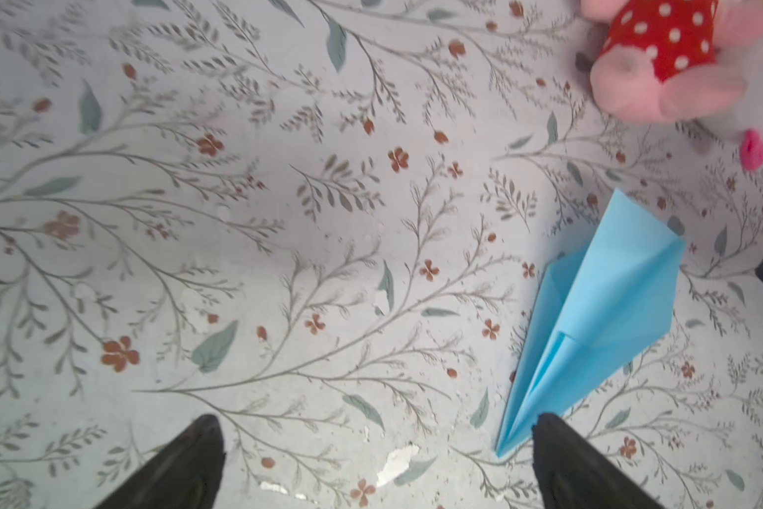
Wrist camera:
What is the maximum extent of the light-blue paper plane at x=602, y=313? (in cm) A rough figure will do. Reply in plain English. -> The longest side of the light-blue paper plane at x=602, y=313 is approximately 18 cm.
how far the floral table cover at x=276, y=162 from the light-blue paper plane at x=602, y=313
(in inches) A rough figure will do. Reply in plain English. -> From the floral table cover at x=276, y=162 to the light-blue paper plane at x=602, y=313 it is 10 in.
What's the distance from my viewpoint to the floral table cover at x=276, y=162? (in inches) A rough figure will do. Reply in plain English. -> Looking through the camera, the floral table cover at x=276, y=162 is about 9 in away.
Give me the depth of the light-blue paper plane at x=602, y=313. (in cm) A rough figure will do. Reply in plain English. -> Measured from the camera, the light-blue paper plane at x=602, y=313 is 24 cm away.
